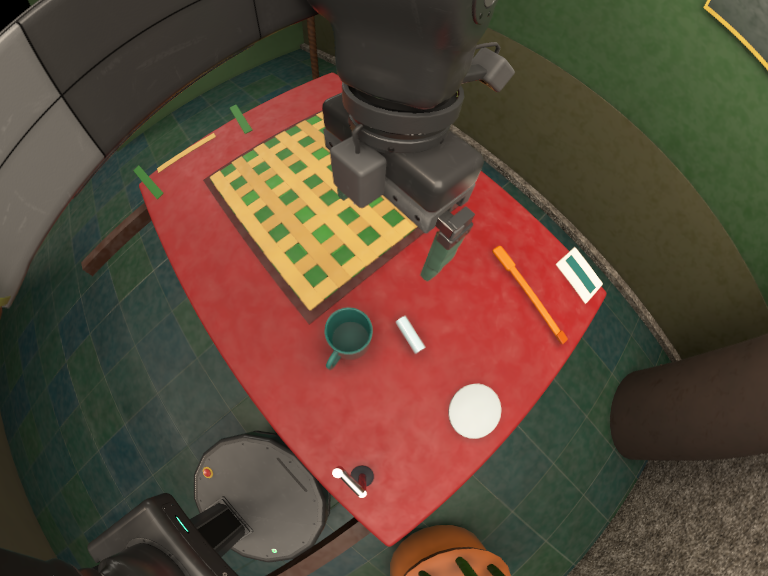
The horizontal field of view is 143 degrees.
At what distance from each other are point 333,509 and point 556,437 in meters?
1.133

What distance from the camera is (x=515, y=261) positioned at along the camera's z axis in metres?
0.745

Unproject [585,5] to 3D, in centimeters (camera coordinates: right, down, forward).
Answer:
(90.4, -126.7, 73.3)

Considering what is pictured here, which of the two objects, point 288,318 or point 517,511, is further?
point 517,511

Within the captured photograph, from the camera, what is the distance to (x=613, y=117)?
40.88 inches

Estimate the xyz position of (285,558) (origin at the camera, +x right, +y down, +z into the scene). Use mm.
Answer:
(-375, 1030, 803)

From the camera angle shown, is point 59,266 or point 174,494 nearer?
point 174,494

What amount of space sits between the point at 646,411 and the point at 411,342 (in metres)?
1.402

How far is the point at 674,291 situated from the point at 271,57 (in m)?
3.841

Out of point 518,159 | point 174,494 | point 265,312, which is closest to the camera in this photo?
point 265,312

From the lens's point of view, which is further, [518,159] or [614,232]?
[518,159]

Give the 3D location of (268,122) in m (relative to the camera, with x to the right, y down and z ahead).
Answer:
(-0.396, -0.568, 0.896)

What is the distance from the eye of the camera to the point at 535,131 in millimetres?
1479

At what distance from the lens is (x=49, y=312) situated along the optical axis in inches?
50.22

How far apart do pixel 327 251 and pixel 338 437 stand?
16.35 inches

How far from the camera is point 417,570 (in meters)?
0.745

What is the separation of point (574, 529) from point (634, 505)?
40.3 cm

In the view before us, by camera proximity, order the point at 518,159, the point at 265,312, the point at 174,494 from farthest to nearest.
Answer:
the point at 518,159, the point at 174,494, the point at 265,312

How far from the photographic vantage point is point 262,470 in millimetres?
937

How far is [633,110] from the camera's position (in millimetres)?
933

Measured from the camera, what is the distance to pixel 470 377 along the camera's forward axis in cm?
63.1

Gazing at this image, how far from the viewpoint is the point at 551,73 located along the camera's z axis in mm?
1140

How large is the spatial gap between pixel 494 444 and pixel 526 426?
2.964 feet
